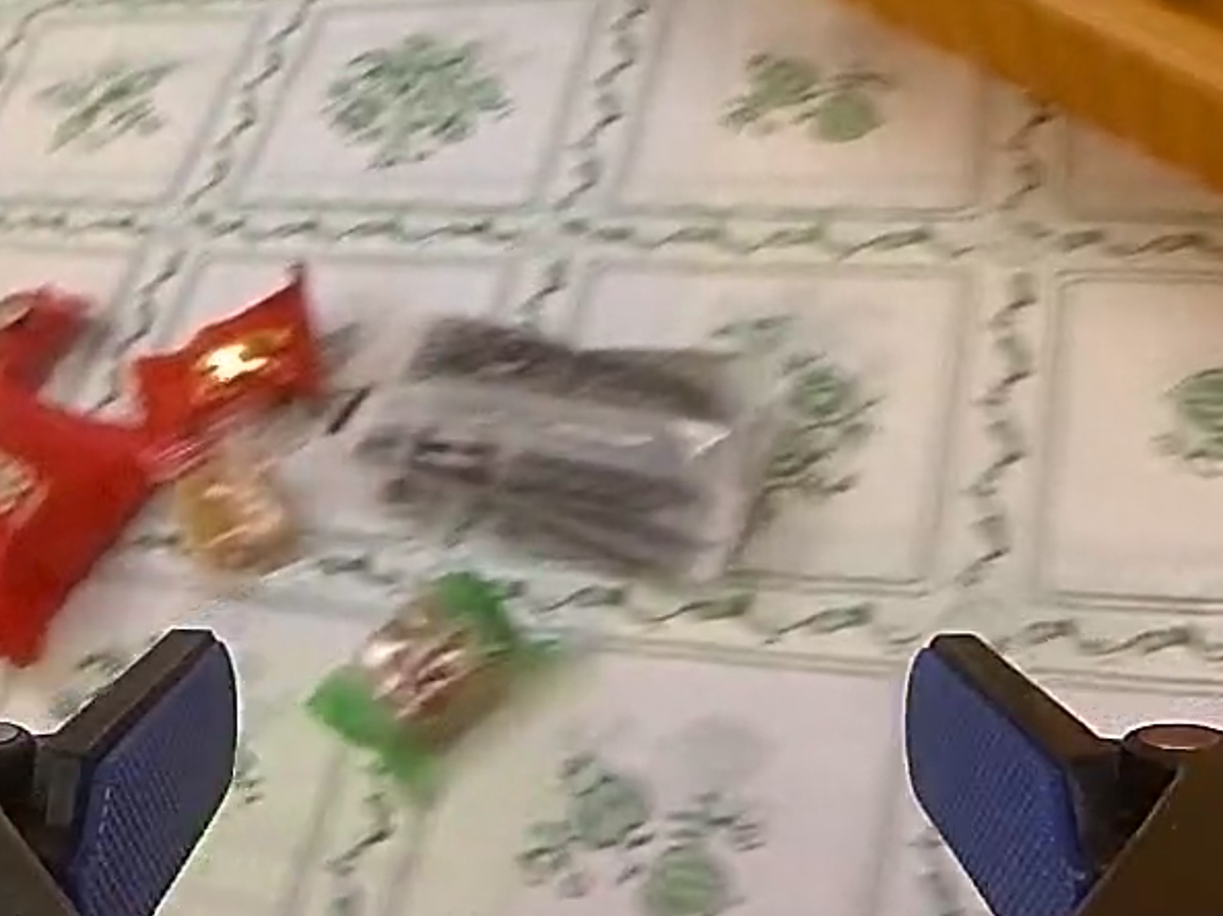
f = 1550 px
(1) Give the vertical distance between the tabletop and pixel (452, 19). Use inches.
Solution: It's 0.0 in up.
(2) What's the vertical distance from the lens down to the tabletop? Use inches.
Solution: The camera is at 9.5 in.
